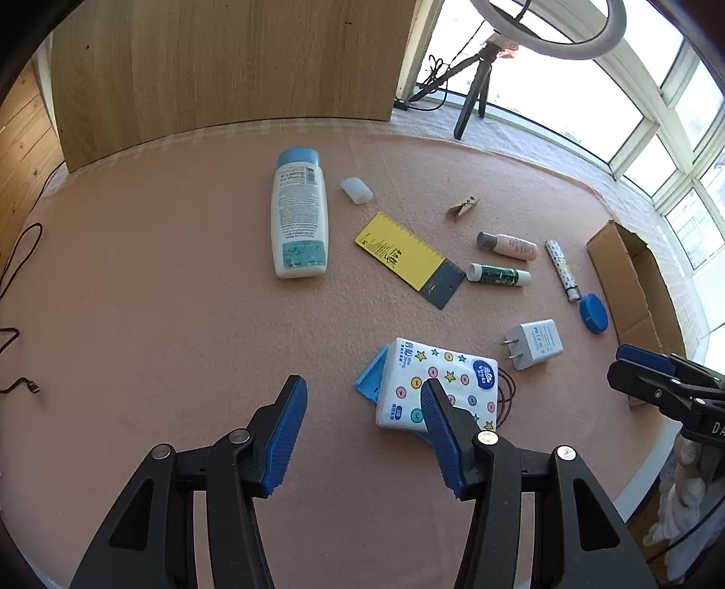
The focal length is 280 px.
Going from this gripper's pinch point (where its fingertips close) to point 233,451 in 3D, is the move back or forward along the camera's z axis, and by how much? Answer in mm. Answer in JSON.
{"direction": "back", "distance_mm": 62}

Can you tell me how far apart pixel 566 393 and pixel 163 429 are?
33.4 cm

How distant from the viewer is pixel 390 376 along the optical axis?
15.5cm

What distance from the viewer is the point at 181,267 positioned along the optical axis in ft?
0.629

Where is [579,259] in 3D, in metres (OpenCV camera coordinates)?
(0.302, -0.069, 0.301)

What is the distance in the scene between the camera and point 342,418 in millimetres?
169

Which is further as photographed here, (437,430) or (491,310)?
(491,310)

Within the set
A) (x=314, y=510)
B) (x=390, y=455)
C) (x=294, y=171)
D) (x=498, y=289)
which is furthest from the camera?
(x=498, y=289)

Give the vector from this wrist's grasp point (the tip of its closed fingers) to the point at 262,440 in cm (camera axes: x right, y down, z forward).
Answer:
(-3.1, 0.6, -5.5)

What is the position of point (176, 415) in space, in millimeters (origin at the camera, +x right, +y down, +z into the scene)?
(-125, 71, 145)

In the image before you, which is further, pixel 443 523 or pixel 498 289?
pixel 498 289

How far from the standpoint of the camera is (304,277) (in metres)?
0.208

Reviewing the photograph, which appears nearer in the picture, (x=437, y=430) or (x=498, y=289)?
(x=437, y=430)

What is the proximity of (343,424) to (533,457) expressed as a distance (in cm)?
12.3

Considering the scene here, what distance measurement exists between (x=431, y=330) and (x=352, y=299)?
0.065 meters

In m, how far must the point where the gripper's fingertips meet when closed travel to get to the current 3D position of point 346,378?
0.053

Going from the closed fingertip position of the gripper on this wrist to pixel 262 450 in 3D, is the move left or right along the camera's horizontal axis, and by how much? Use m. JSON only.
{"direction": "left", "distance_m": 0.030}

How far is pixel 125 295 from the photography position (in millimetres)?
170

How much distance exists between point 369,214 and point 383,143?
14.3 cm

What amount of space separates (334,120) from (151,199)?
0.263m

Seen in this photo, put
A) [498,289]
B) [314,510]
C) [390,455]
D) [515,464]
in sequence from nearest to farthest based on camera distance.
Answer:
[515,464]
[314,510]
[390,455]
[498,289]

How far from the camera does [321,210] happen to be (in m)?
0.214

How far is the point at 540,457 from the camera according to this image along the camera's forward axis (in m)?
0.067

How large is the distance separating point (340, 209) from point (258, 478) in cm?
22.9

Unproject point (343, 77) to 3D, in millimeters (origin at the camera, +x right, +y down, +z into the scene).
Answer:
(-28, -314, 281)

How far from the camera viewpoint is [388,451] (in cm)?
16.4

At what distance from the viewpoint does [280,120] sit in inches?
12.24
